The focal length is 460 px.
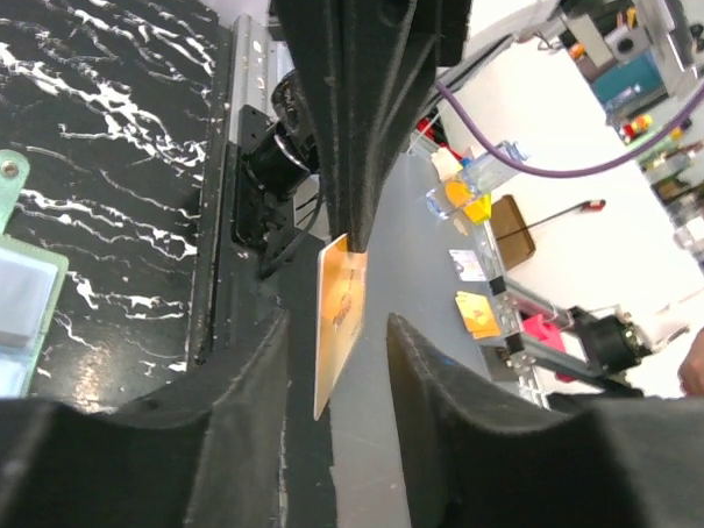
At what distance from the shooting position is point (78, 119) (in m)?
0.372

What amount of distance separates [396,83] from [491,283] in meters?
0.681

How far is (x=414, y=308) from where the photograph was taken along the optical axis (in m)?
0.588

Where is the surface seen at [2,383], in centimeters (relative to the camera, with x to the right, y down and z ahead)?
(-19.3, 6.6, 24.5)

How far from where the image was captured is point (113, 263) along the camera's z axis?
336 millimetres

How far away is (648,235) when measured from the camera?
6.884 ft

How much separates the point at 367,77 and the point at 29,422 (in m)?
0.122

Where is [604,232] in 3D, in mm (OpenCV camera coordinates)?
(1231, -156, 2230)

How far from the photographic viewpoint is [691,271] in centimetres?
197.1

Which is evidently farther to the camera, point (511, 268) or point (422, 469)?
point (511, 268)

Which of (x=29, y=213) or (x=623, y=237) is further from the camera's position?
(x=623, y=237)

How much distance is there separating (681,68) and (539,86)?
2337 mm

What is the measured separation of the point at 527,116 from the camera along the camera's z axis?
266.5 cm

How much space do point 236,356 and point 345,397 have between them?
0.350 m

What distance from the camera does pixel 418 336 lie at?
4.63 inches

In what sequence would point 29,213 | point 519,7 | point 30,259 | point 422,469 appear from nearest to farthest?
point 422,469 → point 30,259 → point 29,213 → point 519,7

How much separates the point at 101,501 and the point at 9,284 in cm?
30.0

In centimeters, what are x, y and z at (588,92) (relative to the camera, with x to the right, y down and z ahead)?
(127.9, -92.9, 247.3)

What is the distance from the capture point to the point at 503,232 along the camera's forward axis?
260.7 centimetres

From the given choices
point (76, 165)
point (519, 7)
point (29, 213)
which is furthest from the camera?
point (519, 7)

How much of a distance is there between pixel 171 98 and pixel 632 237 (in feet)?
7.387

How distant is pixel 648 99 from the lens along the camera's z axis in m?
2.426
